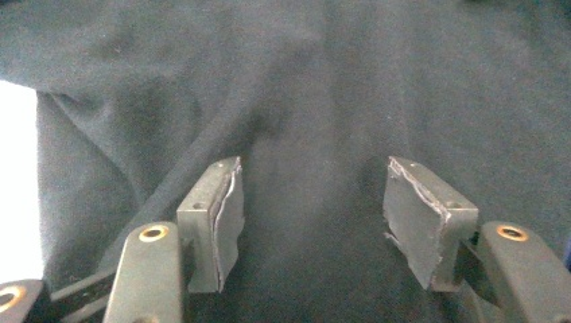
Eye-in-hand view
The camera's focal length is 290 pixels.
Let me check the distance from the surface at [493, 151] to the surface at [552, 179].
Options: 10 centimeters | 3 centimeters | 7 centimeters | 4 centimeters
3 centimeters
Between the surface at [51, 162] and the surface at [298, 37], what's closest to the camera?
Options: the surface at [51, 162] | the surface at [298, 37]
the surface at [51, 162]
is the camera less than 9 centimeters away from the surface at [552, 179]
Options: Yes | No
No
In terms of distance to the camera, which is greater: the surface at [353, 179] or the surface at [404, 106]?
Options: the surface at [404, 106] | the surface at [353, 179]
the surface at [404, 106]
